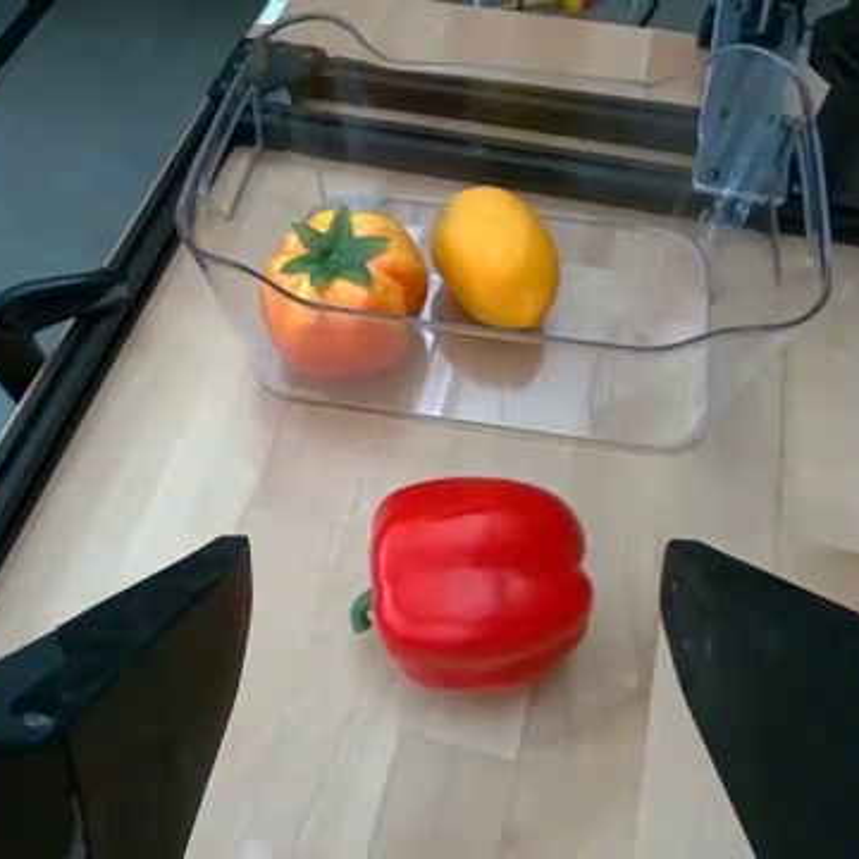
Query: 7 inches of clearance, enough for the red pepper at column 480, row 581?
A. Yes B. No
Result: A.
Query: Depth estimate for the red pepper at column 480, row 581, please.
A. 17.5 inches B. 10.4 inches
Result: B.
